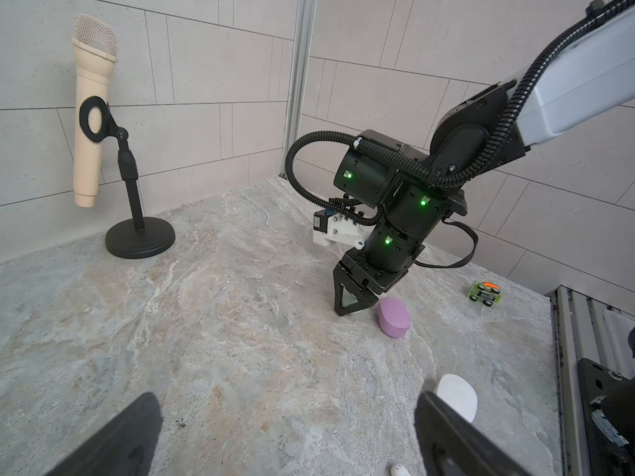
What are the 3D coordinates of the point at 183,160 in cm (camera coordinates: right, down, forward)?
(-30.8, -16.4, 58.5)

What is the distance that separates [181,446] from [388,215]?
12.29 inches

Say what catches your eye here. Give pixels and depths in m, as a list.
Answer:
- green-and-orange toy car (485,293): 0.506 m

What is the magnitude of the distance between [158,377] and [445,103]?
2.296ft

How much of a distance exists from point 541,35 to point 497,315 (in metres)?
0.450

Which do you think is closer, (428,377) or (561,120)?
(561,120)

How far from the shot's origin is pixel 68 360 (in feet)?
0.878

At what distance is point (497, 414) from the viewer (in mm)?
339

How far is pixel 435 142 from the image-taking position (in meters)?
0.267

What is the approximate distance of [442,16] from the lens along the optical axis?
1.892 ft

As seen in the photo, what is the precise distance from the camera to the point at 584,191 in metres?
0.551

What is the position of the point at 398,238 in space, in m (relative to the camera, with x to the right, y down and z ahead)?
(0.093, 0.002, 0.327)

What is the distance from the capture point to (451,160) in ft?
0.852

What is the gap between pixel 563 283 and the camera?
1.997ft

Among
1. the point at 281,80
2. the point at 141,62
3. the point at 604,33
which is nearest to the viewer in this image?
the point at 604,33

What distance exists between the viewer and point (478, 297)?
0.512 metres

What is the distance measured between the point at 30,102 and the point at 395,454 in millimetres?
636

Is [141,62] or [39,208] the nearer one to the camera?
[39,208]
